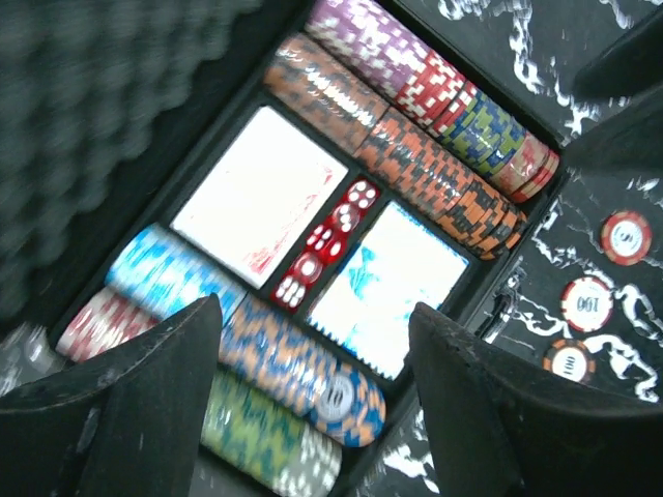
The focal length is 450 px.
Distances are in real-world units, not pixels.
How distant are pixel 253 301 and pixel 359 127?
0.387ft

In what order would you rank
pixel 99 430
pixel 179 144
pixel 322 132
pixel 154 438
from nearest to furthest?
pixel 99 430 < pixel 154 438 < pixel 179 144 < pixel 322 132

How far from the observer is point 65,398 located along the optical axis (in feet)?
0.22

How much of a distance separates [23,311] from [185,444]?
176 millimetres

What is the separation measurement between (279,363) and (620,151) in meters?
0.19

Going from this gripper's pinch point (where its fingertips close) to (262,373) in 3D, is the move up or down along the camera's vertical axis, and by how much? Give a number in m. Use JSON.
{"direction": "down", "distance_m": 0.051}

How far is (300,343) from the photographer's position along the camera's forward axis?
0.26 m

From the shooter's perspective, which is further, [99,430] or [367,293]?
[367,293]

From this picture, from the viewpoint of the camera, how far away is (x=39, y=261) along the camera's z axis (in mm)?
227

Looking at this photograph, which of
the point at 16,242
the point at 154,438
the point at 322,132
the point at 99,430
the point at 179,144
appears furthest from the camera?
the point at 322,132

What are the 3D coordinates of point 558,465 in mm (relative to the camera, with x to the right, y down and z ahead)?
(29, 27, 57)

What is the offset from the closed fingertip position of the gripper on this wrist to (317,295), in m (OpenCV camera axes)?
(-0.002, 0.010, 0.126)

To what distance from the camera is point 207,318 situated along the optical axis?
5.11 inches

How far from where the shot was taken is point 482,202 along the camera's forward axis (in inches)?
10.64

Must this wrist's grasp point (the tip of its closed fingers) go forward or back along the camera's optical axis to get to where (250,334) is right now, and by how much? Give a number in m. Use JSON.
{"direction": "forward", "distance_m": 0.097}

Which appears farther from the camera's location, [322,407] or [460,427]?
[322,407]

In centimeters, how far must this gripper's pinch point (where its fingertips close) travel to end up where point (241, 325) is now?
10.8

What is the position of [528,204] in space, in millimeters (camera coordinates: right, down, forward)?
(125, -28, 287)

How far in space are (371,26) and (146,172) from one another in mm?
153

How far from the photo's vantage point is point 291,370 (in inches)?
9.82

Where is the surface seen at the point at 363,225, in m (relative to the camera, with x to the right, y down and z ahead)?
(0.020, -0.015, 0.282)

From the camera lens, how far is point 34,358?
240mm

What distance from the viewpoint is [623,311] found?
339 millimetres

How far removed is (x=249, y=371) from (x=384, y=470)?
0.13 m

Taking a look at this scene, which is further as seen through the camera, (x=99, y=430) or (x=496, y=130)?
(x=496, y=130)

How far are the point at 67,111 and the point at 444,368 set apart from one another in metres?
0.18

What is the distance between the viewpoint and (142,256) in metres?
0.24
